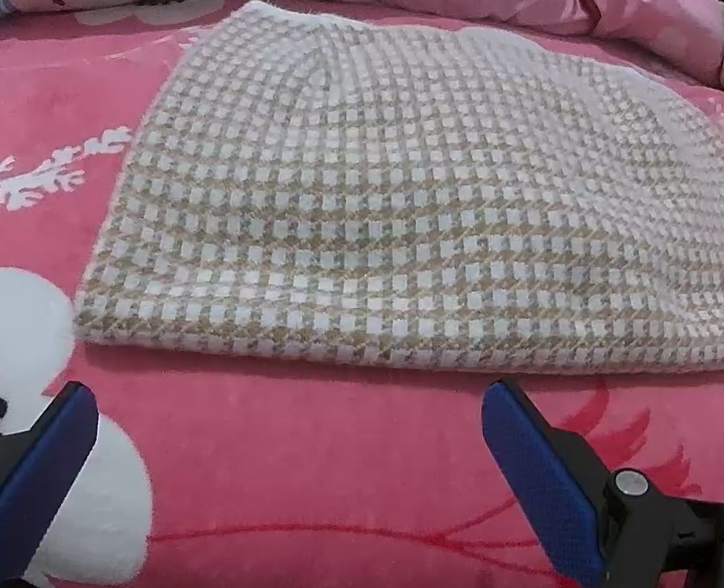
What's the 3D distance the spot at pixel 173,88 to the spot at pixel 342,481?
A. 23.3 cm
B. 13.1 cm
A. 23.3 cm
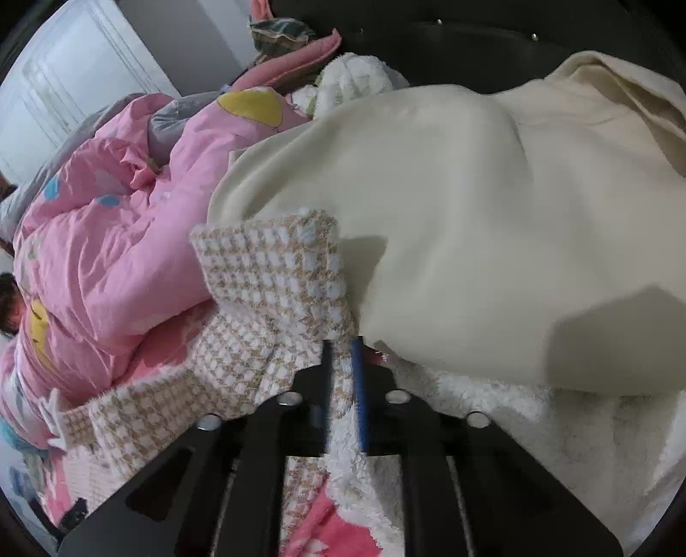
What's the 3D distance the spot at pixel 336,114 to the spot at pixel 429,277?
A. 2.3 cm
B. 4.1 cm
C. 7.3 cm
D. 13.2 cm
D. 13.2 cm
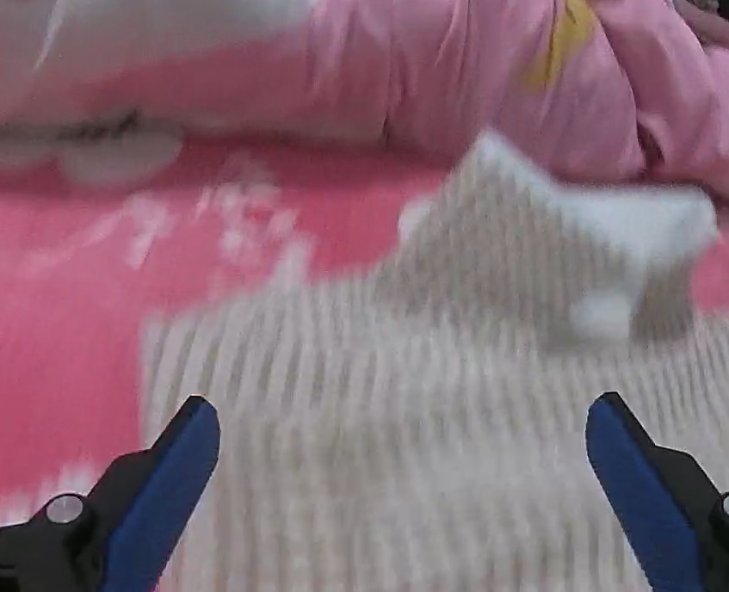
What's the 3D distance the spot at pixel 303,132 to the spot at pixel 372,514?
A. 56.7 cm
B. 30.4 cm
B. 30.4 cm
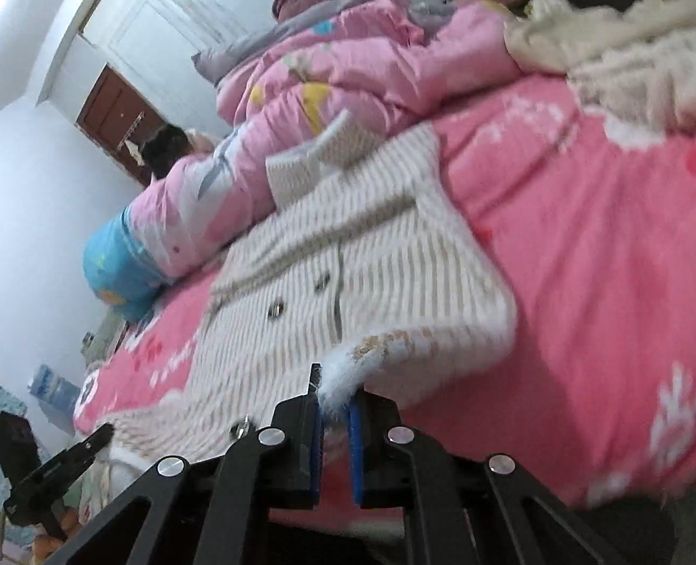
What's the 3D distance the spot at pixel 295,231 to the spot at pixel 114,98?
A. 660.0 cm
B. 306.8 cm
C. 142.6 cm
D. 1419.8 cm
B. 306.8 cm
